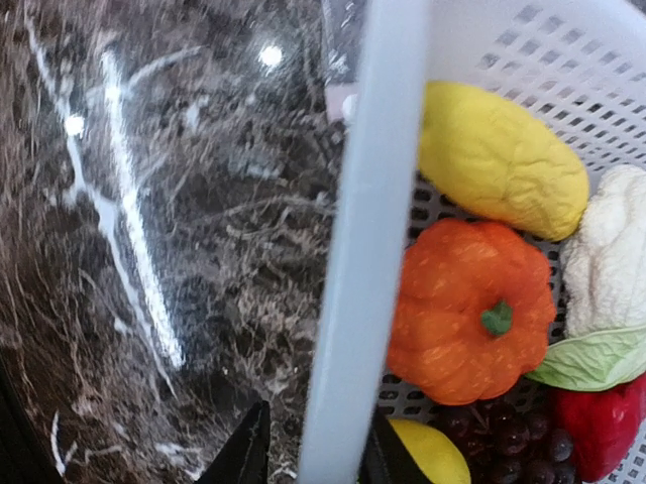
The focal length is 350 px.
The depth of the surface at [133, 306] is 0.159 m.
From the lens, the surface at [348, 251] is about 0.064 m away.
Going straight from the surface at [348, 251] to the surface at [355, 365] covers 0.023 m.
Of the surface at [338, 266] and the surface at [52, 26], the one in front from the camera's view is the surface at [338, 266].
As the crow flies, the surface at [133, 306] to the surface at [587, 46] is 0.227 m.
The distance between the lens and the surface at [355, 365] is 0.065 m.
